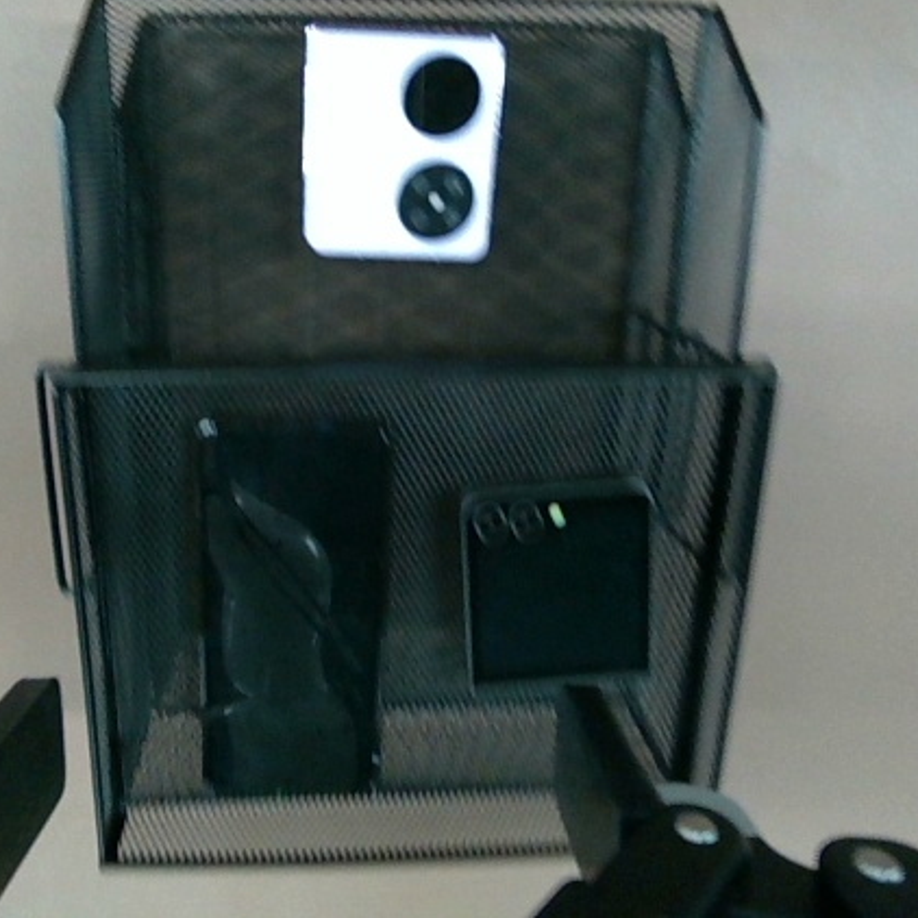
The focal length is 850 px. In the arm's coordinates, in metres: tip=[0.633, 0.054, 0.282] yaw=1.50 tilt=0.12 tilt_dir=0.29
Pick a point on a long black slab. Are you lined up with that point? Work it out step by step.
Long black slab: pixel (292, 603)
Going straight down, the gripper lands at: (321, 468)
Gap right in the picture ≈ -0.012 m
Gap up in the picture ≈ -0.054 m
Picture right, in the arm's axes = (cos(yaw), sin(yaw)) = (cos(1.50), sin(1.50)) = (0.071, 0.997)
Picture up, in the arm's axes = (-sin(yaw), cos(yaw)) = (-0.997, 0.071)
Move = gap right · picture right + gap up · picture up = -0.012 · (0.071, 0.997) + (-0.054) · (-0.997, 0.071) = (0.053, -0.016) m
Target = tip + move = (0.633, 0.054) + (0.053, -0.016) = (0.686, 0.038) m
Length of the move = √(0.053² + (-0.016)²) = 0.055 m
Lined up (within 0.02 m)? 0.055 ≥ 0.02, so no
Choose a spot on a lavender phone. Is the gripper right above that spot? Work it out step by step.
Lavender phone: pixel (405, 142)
Going straight down, the gripper lands at: (321, 468)
Gap right in the picture ≈ 0.035 m
Gap up in the picture ≈ 0.118 m
Picture right, in the arm's axes = (cos(yaw), sin(yaw)) = (cos(1.50), sin(1.50)) = (0.071, 0.997)
Picture up, in the arm's axes = (-sin(yaw), cos(yaw)) = (-0.997, 0.071)
Move = gap right · picture right + gap up · picture up = 0.035 · (0.071, 0.997) + 0.118 · (-0.997, 0.071) = (-0.115, 0.043) m
Target = tip + move = (0.633, 0.054) + (-0.115, 0.043) = (0.518, 0.097) m
Length of the move = √((-0.115)² + 0.043²) = 0.123 m
Lined up (within 0.02 m)? 0.123 ≥ 0.02, so no
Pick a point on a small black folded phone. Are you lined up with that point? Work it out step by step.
Small black folded phone: pixel (555, 581)
Going straight down, the gripper lands at: (321, 468)
Gap right in the picture ≈ 0.087 m
Gap up in the picture ≈ -0.045 m
Picture right, in the arm's axes = (cos(yaw), sin(yaw)) = (cos(1.50), sin(1.50)) = (0.071, 0.997)
Picture up, in the arm's axes = (-sin(yaw), cos(yaw)) = (-0.997, 0.071)
Move = gap right · picture right + gap up · picture up = 0.087 · (0.071, 0.997) + (-0.045) · (-0.997, 0.071) = (0.051, 0.084) m
Target = tip + move = (0.633, 0.054) + (0.051, 0.084) = (0.684, 0.138) m
Length of the move = √(0.051² + 0.084²) = 0.098 m
Lined up (within 0.02 m)? 0.098 ≥ 0.02, so no
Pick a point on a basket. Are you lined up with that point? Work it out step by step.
Basket: pixel (85, 505)
Going straight down, the gripper lands at: (321, 468)
Gap right in the picture ≈ -0.086 m
Gap up in the picture ≈ -0.011 m
Picture right, in the arm's axes = (cos(yaw), sin(yaw)) = (cos(1.50), sin(1.50)) = (0.071, 0.997)
Picture up, in the arm's axes = (-sin(yaw), cos(yaw)) = (-0.997, 0.071)
Move = gap right · picture right + gap up · picture up = -0.086 · (0.071, 0.997) + (-0.011) · (-0.997, 0.071) = (0.005, -0.087) m
Target = tip + move = (0.633, 0.054) + (0.005, -0.087) = (0.638, -0.033) m
Length of the move = √(0.005² + (-0.087)²) = 0.087 m
Lined up (within 0.02 m)? 0.087 ≥ 0.02, so no
